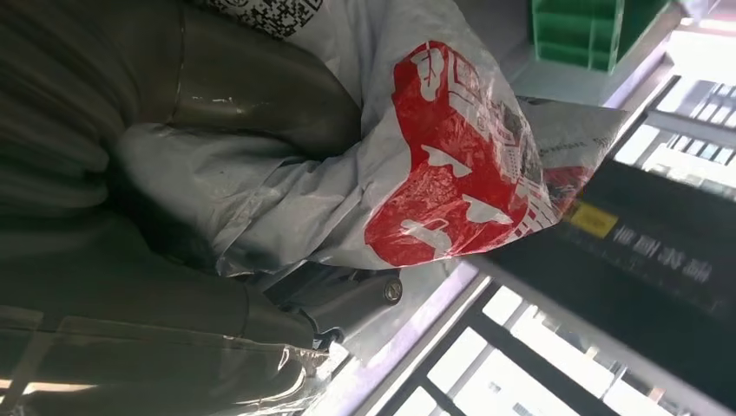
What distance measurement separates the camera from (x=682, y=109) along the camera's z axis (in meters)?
2.343

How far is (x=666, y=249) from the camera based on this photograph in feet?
0.804

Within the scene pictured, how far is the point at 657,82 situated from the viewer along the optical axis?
7.737 feet

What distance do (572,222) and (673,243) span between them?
6.1 cm

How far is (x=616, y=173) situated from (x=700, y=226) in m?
0.064

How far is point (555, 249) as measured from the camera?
0.889ft

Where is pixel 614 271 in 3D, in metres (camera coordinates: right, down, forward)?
(0.166, 0.039, 0.248)

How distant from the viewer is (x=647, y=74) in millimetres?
2350

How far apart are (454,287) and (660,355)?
2.075 meters

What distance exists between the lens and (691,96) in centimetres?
235.4

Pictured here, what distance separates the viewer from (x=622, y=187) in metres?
0.279

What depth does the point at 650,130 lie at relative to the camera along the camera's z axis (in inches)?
95.76

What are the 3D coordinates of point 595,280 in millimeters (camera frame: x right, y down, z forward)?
(154, 45, 250)
